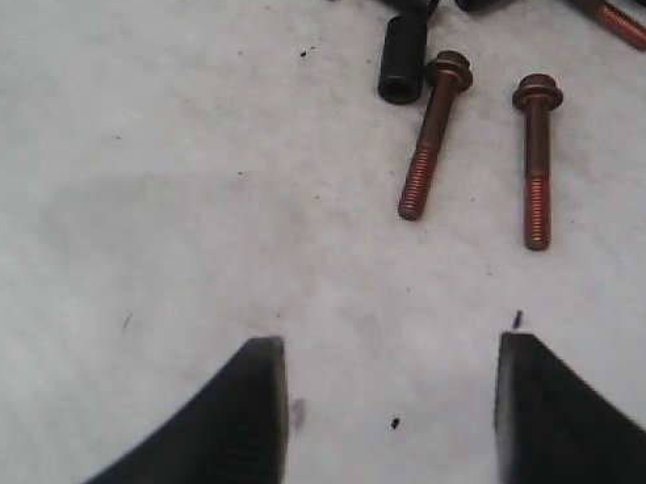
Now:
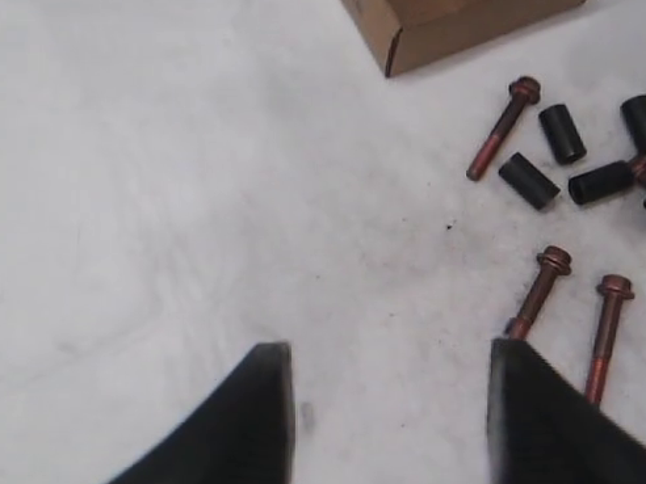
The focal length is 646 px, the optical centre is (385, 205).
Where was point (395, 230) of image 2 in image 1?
[229, 67]
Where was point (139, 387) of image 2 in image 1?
out of view
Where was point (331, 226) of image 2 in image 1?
[131, 71]
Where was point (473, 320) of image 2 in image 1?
[358, 164]
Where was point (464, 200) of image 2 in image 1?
[319, 23]
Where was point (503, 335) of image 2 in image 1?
[403, 176]
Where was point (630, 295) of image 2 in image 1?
[558, 97]
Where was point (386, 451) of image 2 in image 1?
hidden
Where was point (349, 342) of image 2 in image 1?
[180, 218]
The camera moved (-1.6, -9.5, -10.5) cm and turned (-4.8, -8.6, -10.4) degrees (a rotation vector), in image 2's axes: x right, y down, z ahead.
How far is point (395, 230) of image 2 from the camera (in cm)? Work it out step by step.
Same point in image 1: (229, 67)
Lens distortion: small
Without the rotation = (229, 67) rotated by (4.8, 8.6, 10.4) degrees = (358, -4)
Disparity in y = -4 - 230 = -234 px
Pixels from centre = -4 - 205 = -209 px
Depth = (focal length * move down - pixels from centre * move ahead) / disparity = (646 * (-9.5) - (-209) * (-10.5)) / (-234) = (-6137 - 2194.5) / (-234) = -8331.5 / (-234) = 35.6 cm
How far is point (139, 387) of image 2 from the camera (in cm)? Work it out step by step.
Same point in image 1: out of view, so can't triangulate
Depth by eye ~ 31.8 cm
